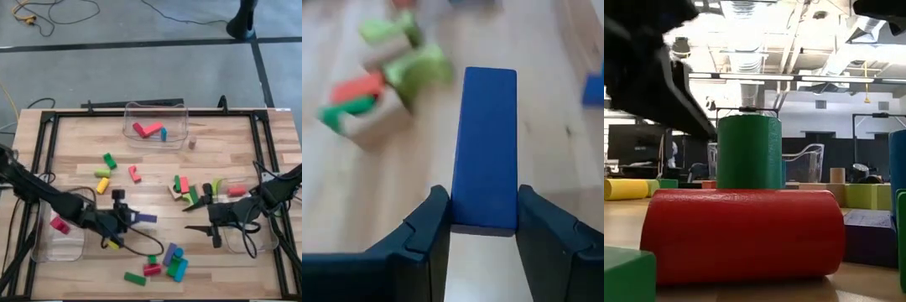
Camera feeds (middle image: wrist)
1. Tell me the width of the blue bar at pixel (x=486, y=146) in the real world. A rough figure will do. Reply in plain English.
The blue bar at pixel (x=486, y=146) measures 2 centimetres across.
